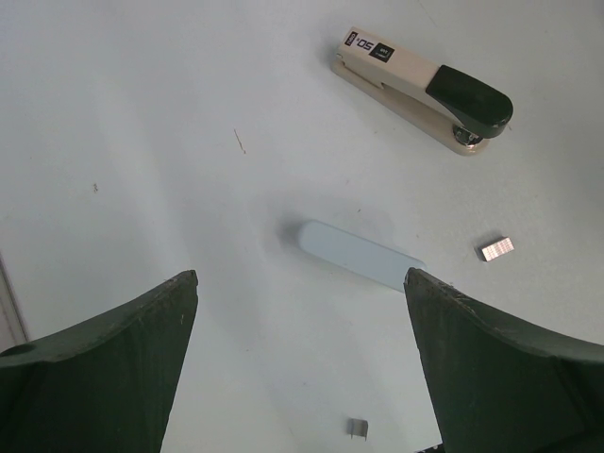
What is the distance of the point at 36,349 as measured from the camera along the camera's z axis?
0.250 feet

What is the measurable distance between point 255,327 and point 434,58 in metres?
0.286

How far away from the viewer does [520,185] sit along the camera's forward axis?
0.321m

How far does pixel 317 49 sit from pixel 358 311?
0.236 m

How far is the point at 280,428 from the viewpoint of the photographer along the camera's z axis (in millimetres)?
321

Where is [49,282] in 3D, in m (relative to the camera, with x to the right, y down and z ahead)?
(-0.230, 0.048, 0.328)

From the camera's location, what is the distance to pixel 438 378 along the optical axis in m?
0.117

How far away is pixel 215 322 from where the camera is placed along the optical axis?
32.4cm

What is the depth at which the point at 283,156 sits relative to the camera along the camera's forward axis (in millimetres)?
326

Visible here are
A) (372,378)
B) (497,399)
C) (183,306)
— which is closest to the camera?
(497,399)

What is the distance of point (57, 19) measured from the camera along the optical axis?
333 mm

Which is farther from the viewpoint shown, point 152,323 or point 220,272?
point 220,272

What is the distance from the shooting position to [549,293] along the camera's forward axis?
0.319 metres

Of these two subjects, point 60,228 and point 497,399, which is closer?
point 497,399

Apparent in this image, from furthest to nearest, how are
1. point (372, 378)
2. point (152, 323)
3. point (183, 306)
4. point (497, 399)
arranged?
point (372, 378), point (183, 306), point (152, 323), point (497, 399)

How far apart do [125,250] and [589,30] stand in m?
0.454

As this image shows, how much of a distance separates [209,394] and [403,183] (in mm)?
252

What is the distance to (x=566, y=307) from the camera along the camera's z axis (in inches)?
12.53

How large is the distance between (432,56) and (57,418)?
0.358 meters

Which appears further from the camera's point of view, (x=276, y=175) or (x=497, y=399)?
(x=276, y=175)

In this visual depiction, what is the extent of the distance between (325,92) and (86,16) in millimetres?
229

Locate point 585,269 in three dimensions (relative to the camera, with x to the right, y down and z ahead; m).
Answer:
(0.245, 0.035, 0.318)

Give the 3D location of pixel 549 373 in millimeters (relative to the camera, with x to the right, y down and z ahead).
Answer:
(44, 26, 65)
